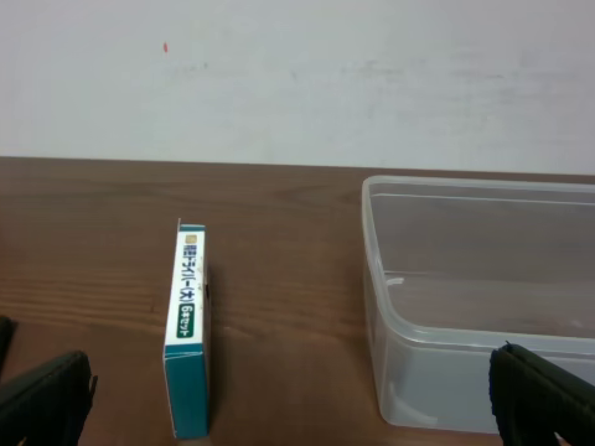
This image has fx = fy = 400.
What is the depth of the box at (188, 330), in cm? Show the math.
True size ≈ 2.4 cm
Edge pixels: (166, 330), (209, 331)
Size in pixels = √((209 - 166)² + (331 - 330)²) = 43 px
Depth = focal length · true size / size in pixels = 400 · 2.4 / 43 = 22.3 cm
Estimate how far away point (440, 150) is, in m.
0.588
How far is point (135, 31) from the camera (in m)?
0.535
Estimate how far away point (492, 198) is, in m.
0.332
